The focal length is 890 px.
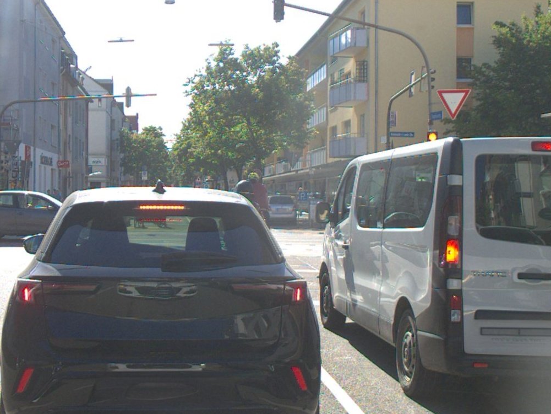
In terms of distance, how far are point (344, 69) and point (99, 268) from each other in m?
51.2

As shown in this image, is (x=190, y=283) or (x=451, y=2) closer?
(x=190, y=283)

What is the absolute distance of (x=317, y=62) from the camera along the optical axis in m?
69.0

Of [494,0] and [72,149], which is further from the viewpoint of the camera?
[72,149]

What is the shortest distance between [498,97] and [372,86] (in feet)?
28.5

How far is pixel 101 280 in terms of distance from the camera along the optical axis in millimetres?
4515

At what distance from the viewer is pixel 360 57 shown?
50094 mm

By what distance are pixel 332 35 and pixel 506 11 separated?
1339 centimetres

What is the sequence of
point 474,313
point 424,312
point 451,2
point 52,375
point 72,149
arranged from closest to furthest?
point 52,375 < point 474,313 < point 424,312 < point 451,2 < point 72,149

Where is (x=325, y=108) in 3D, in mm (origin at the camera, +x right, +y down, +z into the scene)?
(3345, -6387, 60953)

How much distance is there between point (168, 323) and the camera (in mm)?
4554

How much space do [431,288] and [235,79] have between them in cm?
4934

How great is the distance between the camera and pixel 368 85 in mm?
48066

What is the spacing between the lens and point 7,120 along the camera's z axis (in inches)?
1781

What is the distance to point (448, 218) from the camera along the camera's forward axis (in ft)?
21.4

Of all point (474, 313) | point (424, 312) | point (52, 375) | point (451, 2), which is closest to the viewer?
point (52, 375)

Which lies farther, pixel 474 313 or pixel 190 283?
pixel 474 313

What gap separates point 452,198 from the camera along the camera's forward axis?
647 cm

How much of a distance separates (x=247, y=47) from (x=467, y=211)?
52.3 m

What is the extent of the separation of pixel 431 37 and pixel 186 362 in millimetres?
45511

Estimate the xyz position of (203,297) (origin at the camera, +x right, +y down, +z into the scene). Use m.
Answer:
(-0.37, 0.44, 4.53)

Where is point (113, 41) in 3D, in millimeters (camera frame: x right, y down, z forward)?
(-8507, -8258, 45950)

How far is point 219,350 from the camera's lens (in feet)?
14.6
